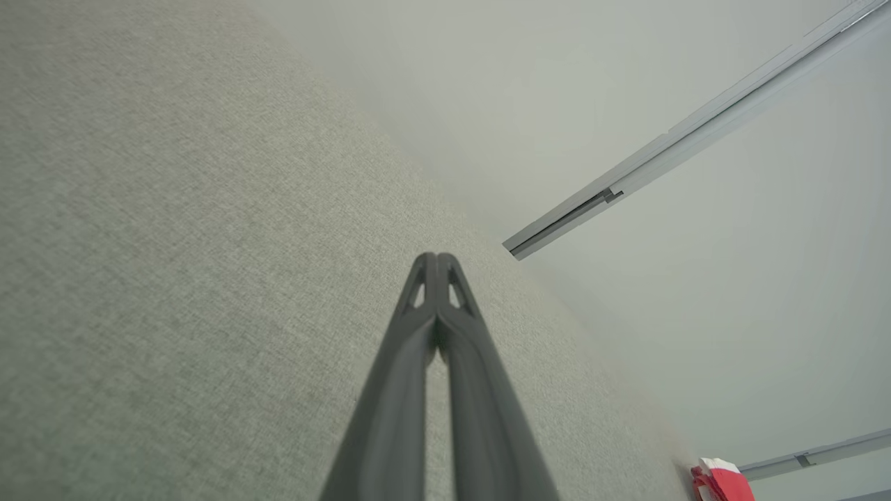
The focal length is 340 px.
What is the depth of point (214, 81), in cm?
22.8
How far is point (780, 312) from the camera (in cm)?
74.4
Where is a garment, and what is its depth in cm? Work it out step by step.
Location: (720, 479)
Endpoints: (692, 479), (746, 479)
Size in pixels = 746 - 692 = 54 px
Real size ≈ 6.9 cm
Distance from the camera = focal length × real size / size in pixels = 340 × 6.9 / 54 = 43.4 cm
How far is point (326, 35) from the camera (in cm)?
60.7
